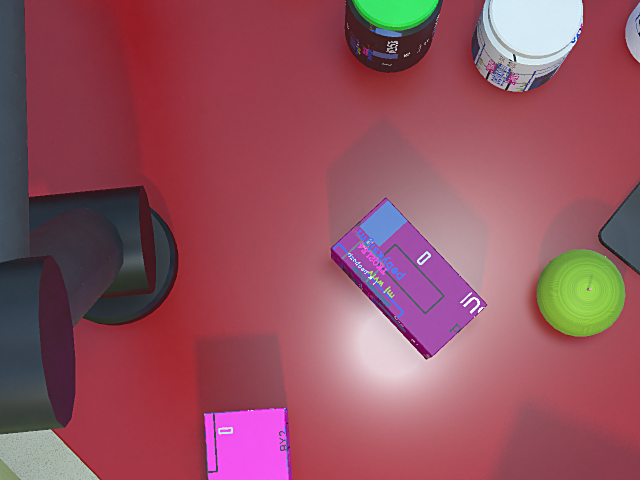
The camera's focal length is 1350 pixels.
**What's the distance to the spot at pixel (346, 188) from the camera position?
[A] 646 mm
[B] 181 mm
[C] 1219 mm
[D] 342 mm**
[C]

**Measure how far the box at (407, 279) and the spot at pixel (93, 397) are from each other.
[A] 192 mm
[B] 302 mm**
[B]

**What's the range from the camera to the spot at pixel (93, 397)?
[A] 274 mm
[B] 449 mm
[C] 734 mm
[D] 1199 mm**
[D]

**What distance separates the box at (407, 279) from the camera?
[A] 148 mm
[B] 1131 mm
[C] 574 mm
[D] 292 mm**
[B]

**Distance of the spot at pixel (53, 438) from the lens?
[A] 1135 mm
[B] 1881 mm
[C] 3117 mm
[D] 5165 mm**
[B]

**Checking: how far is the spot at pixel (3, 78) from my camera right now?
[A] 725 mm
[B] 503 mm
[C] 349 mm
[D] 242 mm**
[A]

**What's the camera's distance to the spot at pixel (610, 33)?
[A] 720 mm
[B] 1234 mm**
[B]

